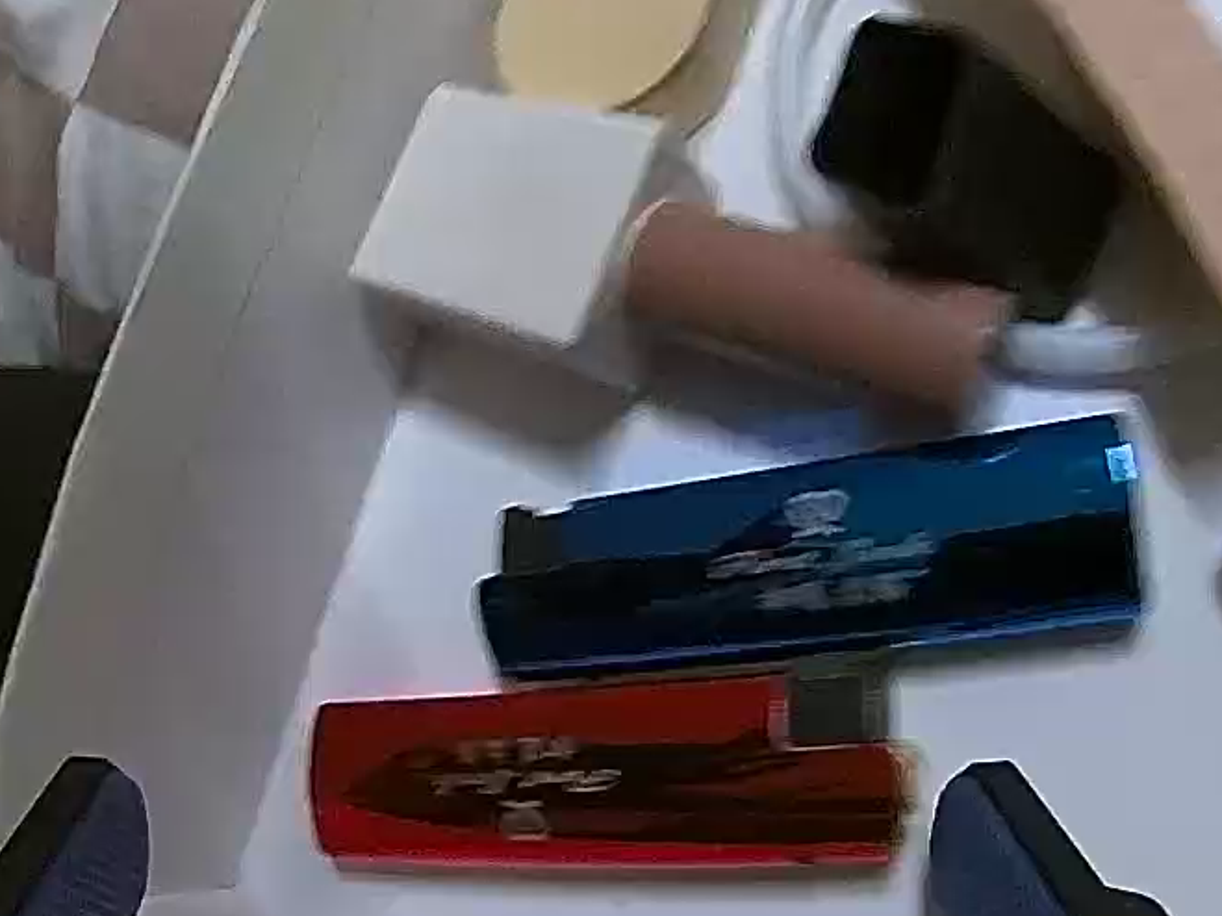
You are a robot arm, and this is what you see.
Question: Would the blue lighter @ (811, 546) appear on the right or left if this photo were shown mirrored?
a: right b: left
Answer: b

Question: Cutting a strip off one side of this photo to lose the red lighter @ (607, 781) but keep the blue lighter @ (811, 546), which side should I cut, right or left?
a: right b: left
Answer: b

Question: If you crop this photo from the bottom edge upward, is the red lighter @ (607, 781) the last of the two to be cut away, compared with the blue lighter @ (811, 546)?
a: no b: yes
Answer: a

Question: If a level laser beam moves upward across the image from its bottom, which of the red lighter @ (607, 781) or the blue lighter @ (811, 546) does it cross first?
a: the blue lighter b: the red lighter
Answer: b

